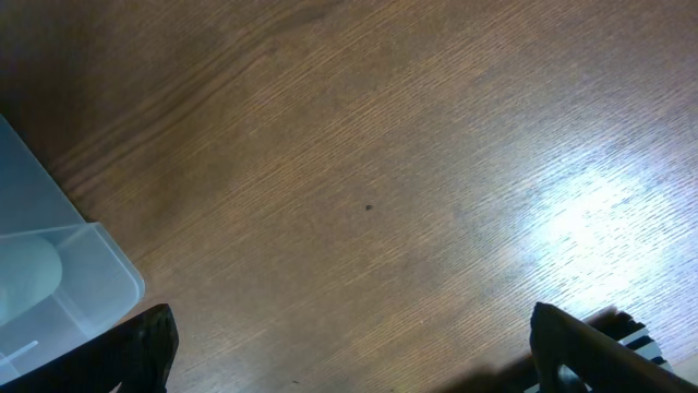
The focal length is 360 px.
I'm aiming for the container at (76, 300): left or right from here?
Left
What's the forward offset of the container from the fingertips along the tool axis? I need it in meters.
About 0.162 m
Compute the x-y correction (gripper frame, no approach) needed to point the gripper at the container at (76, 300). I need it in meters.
0.231 m left, 0.135 m down
